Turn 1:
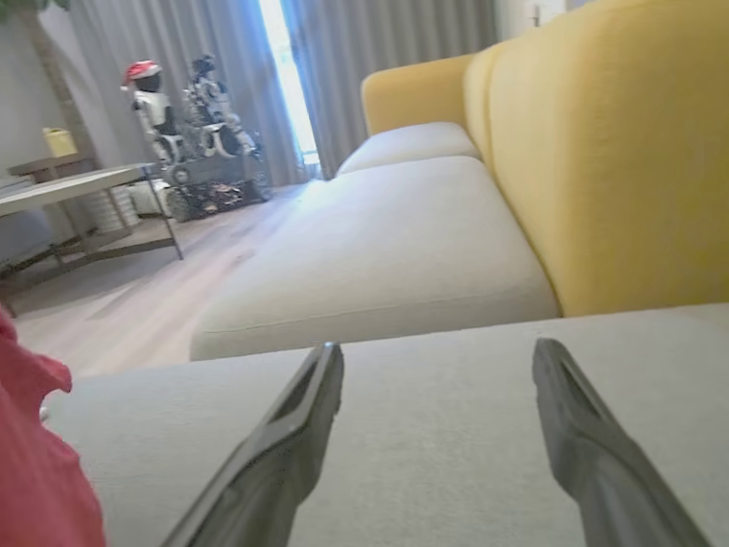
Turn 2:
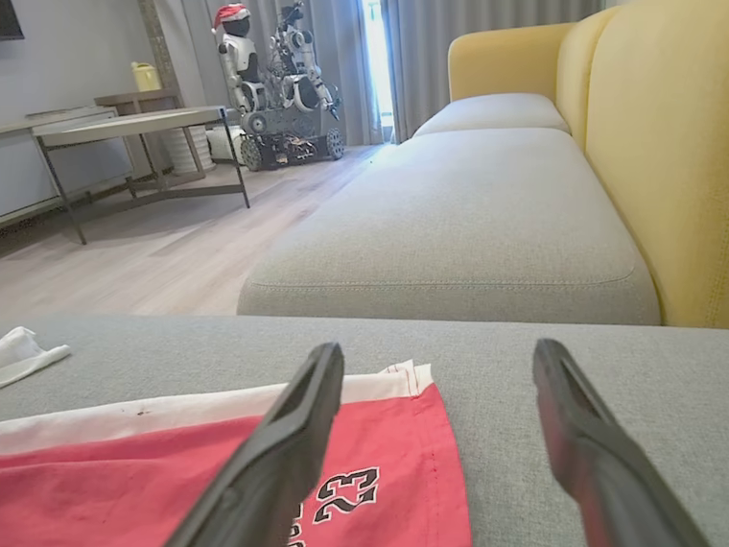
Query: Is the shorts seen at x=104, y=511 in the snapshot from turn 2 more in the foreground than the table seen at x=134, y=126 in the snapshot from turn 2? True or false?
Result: True.
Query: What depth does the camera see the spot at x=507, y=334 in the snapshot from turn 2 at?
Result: 1.2 feet.
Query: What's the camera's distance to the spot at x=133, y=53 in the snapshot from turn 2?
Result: 11.4 feet.
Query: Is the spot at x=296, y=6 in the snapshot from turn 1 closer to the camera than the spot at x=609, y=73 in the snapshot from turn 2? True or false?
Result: False.
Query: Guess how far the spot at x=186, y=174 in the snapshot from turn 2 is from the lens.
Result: 11.1 feet.
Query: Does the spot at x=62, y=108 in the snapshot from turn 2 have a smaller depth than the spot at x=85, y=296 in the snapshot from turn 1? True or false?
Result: False.
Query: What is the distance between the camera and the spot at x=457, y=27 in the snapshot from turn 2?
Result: 11.3 feet.
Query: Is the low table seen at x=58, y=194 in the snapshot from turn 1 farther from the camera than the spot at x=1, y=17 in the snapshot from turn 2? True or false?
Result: False.
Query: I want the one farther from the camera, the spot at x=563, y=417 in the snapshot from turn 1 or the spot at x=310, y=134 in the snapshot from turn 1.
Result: The spot at x=310, y=134 in the snapshot from turn 1.
